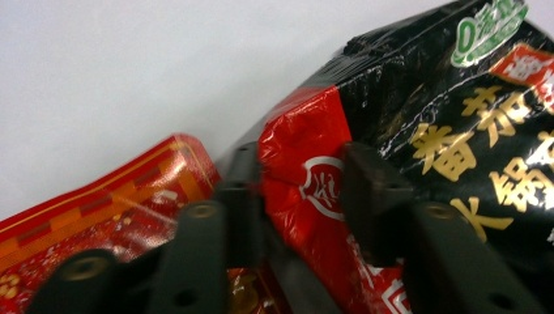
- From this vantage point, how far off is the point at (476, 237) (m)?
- The point at (476, 237) sits about 0.058 metres away.
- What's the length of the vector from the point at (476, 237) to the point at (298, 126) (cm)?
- I'd say 5.4 centimetres.
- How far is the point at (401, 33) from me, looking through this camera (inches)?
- Around 4.4 inches.
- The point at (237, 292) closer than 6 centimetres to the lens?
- No.
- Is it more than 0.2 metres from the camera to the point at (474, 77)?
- No.
